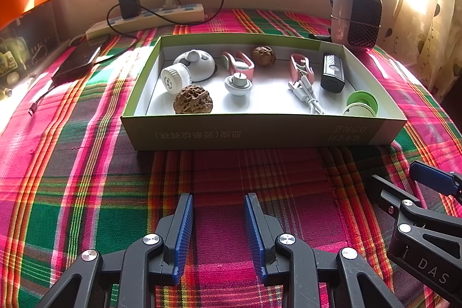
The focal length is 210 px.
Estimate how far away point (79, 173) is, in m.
0.141
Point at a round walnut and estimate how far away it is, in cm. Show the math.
Location: (192, 99)
Edge pixels: (175, 99), (211, 99)
Size in the image = 211 - 175 = 36 px
Actual size ≈ 2.8 cm
Depth = focal length × actual size / size in the image = 210 × 2.8 / 36 = 16.3 cm
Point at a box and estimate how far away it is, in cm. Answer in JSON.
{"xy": [273, 119], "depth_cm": 13.0}
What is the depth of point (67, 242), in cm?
10.5
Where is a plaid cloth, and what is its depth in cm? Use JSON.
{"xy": [64, 186], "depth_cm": 13.3}
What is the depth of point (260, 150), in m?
0.154
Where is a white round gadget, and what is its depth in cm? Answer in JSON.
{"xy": [175, 76], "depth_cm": 17.6}
